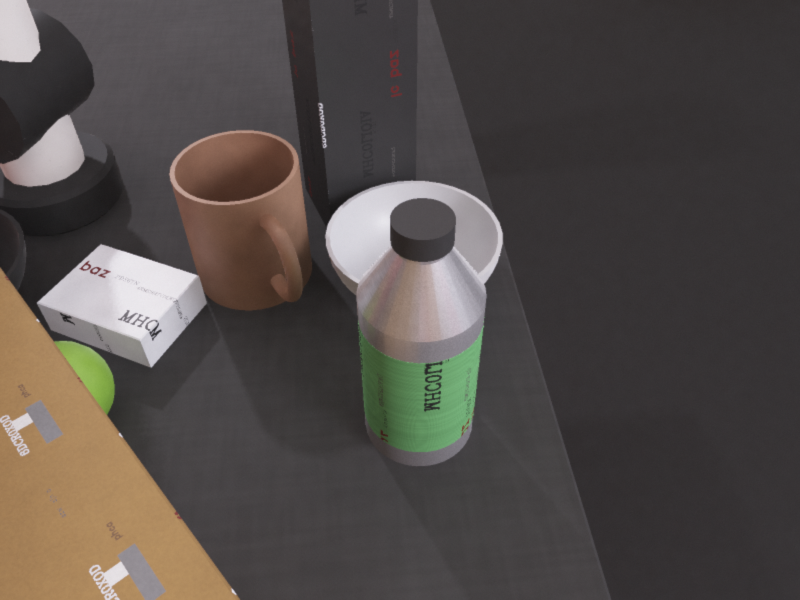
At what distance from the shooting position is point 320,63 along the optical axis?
0.449 m

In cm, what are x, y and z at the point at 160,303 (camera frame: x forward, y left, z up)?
(46.7, 15.6, -0.2)

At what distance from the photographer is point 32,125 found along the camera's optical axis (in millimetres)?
496

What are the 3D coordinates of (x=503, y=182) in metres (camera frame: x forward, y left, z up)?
(1.647, -0.238, 0.270)

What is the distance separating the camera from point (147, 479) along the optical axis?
0.539 feet

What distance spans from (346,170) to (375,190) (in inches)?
1.01

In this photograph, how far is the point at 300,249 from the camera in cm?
49.4

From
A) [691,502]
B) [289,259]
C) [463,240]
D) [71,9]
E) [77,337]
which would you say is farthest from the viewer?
[691,502]

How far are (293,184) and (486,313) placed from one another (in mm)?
158

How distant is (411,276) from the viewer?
328 millimetres

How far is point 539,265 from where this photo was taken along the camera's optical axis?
1.452 metres

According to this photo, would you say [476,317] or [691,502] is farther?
[691,502]

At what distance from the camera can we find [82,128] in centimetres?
66.6

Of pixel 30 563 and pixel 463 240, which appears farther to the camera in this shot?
pixel 463 240

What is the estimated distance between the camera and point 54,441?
0.171 meters

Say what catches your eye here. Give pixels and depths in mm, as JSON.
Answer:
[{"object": "box", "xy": [124, 304], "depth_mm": 467}, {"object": "bottle", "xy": [420, 338], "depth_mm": 335}]

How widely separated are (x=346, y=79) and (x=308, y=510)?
269 mm

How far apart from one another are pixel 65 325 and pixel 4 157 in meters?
0.137
